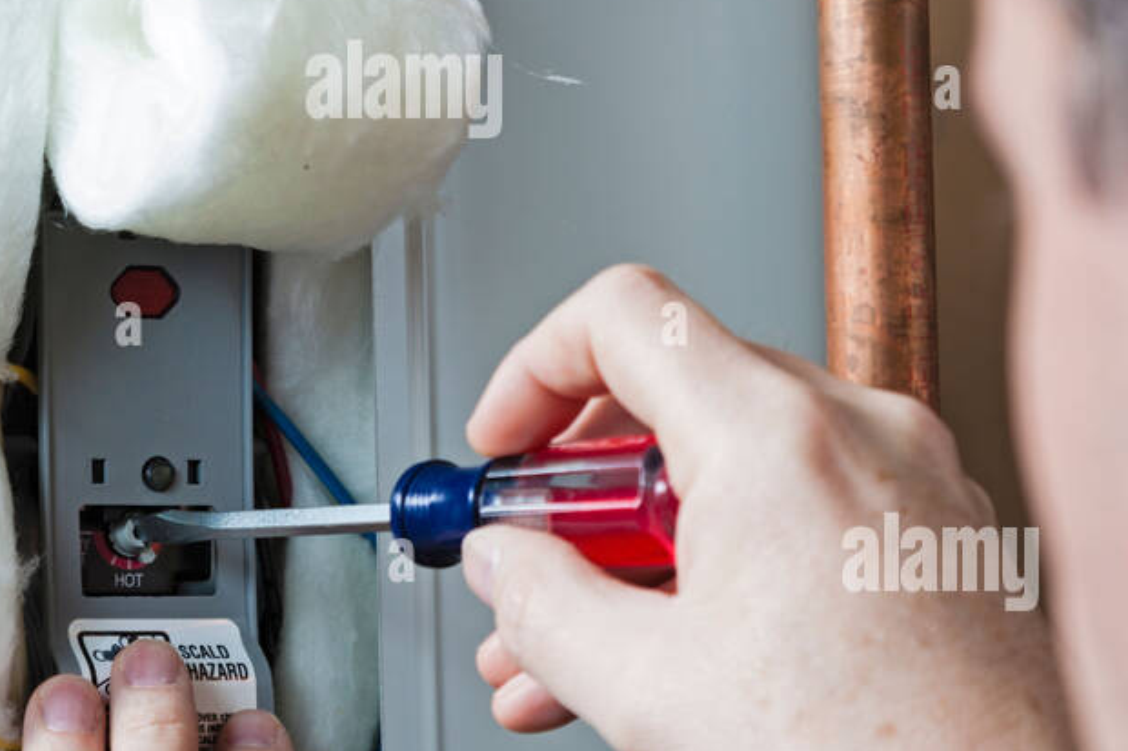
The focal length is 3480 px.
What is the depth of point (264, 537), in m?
0.797
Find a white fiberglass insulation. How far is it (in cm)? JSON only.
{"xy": [173, 155], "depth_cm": 74.1}
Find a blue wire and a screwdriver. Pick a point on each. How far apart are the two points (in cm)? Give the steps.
Blue wire: pixel (342, 502), depth: about 80.2 cm
Screwdriver: pixel (490, 493), depth: about 73.2 cm
Offset in the image plane: about 3.3 cm
Depth offset = 80.2 - 73.2 = 7.0 cm
Total distance = sqrt(offset in the image plane^2 + depth offset^2) = sqrt(3.3^2 + 7.0^2) = 7.7 cm
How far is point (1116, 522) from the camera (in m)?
0.563
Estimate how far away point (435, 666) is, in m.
0.796
